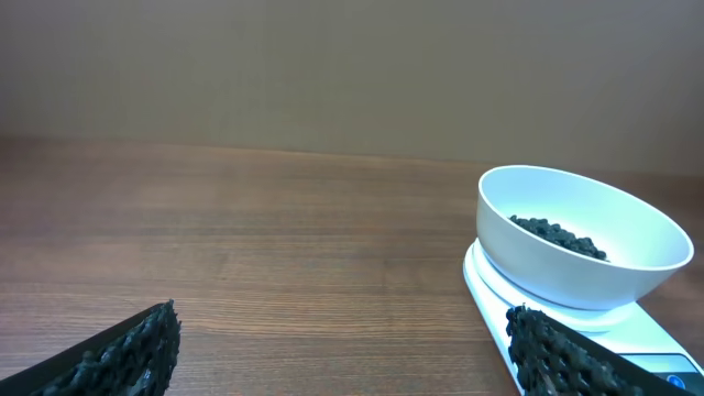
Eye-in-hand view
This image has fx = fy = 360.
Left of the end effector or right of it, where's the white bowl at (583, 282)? right
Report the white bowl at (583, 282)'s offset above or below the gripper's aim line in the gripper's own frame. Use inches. down: 3.8 inches
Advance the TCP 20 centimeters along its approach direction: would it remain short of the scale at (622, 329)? no
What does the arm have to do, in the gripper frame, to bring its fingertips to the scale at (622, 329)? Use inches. right: 9.0 inches; down: 6.2 inches; forward: 5.9 inches
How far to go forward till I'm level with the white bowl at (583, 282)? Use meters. about 0.135 meters
